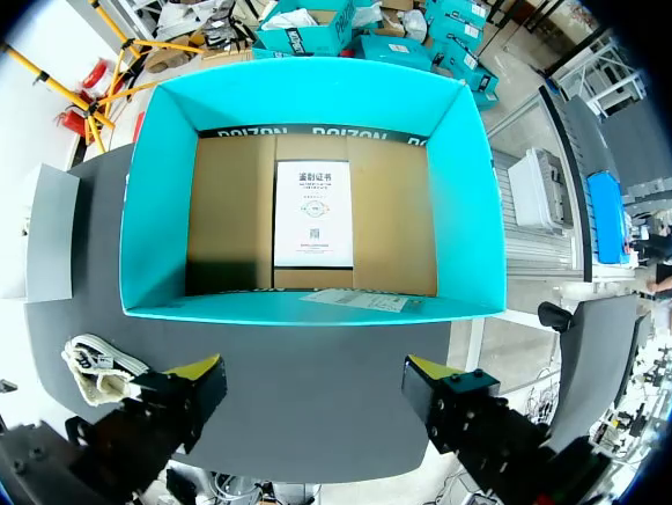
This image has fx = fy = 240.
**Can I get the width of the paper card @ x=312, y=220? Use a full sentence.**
Width-wise, the paper card @ x=312, y=220 comes in at 4.3 inches.

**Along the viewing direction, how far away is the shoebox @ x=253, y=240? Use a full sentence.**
The picture puts the shoebox @ x=253, y=240 at a depth of 13.6 inches.

